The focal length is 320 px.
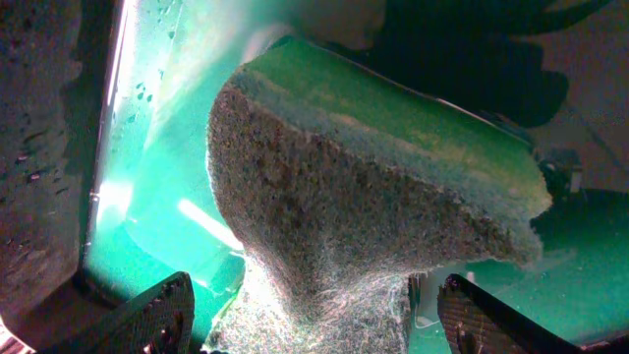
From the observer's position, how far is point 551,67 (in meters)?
0.065

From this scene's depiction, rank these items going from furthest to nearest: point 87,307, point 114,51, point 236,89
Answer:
point 87,307 → point 114,51 → point 236,89

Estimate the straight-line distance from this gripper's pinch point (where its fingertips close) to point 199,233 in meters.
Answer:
0.057

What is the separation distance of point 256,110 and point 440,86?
0.042 metres

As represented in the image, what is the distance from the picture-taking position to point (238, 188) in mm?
74

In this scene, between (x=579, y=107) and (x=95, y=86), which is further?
(x=95, y=86)

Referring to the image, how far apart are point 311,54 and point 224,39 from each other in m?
0.024

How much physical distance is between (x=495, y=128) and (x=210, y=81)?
72 millimetres

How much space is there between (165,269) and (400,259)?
0.403 feet

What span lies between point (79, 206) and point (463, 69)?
0.454 feet

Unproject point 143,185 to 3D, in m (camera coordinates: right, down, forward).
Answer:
(-0.064, 0.003, 0.118)

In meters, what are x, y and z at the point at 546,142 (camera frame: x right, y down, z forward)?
(0.053, -0.008, 0.073)

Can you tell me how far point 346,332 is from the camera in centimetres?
9.5

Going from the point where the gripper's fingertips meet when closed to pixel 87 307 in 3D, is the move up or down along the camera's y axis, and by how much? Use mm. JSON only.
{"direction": "down", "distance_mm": 36}

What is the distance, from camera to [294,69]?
0.214 feet

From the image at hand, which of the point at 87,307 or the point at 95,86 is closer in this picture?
the point at 95,86

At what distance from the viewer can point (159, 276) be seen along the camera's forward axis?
0.504 ft

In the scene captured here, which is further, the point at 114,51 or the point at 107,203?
the point at 107,203

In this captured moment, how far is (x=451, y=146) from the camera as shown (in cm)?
6.1

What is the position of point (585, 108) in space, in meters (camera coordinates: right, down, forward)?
(0.057, -0.015, 0.067)

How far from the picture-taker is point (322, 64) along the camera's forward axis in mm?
70

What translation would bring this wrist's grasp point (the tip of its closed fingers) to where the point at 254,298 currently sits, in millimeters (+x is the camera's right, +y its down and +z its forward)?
(-19, 5, 6)

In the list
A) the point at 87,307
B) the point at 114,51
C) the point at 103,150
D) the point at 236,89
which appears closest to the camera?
the point at 236,89

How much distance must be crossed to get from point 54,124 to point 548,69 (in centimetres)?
12.1

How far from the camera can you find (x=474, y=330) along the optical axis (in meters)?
0.077

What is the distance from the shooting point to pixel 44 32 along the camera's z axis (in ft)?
0.221

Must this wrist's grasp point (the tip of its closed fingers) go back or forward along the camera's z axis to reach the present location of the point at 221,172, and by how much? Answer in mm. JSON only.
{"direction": "back", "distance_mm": 21}
